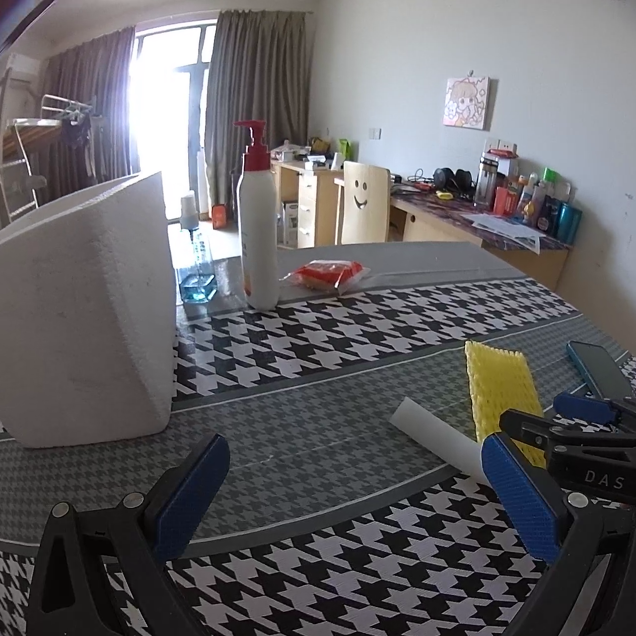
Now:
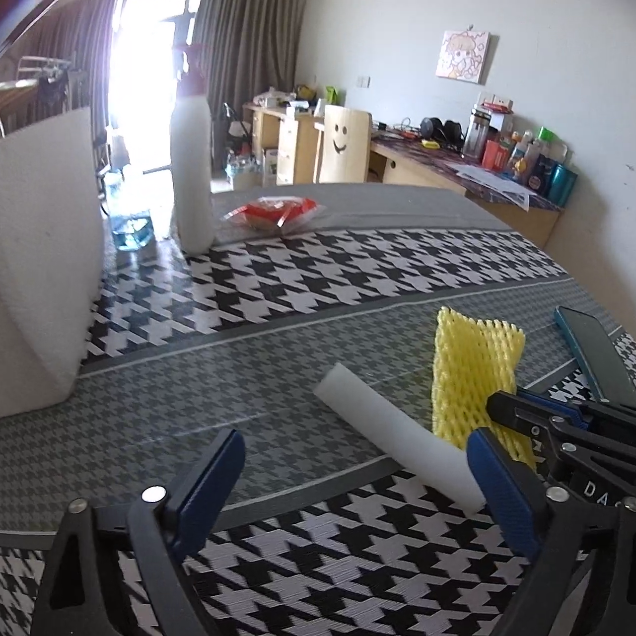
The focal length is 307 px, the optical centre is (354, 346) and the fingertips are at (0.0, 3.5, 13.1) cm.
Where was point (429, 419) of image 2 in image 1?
[475, 435]
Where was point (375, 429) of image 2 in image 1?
[438, 445]
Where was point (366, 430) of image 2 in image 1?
[431, 446]
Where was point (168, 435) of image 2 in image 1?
[273, 457]
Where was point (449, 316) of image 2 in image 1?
[474, 348]
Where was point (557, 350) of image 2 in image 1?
[570, 377]
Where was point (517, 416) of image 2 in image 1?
[524, 429]
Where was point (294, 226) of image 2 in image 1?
[347, 287]
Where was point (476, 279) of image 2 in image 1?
[500, 325]
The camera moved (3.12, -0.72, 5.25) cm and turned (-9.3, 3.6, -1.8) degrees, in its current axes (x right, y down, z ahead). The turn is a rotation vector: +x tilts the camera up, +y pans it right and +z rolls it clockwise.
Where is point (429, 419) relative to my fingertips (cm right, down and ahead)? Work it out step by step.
In image 1: (475, 435)
Lens distortion: too large to triangulate
Depth by eye ~ 16.6 cm
Right of the camera ~ 4.2 cm
Down from the camera ~ 4.1 cm
From the fingertips = (right, down, depth) - fingertips = (4.2, 4.1, 16.6) - (0.0, 3.5, 13.1) = (4.2, 0.6, 3.5) cm
Between the fingers? no
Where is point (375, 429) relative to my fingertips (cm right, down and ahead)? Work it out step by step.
In image 1: (438, 445)
Lens distortion: too large to triangulate
Depth by eye ~ 14.6 cm
Right of the camera ~ 1.0 cm
Down from the camera ~ 4.1 cm
From the fingertips = (right, down, depth) - fingertips = (1.0, 4.1, 14.6) - (0.0, 3.5, 13.1) = (1.0, 0.6, 1.5) cm
Between the fingers? maybe
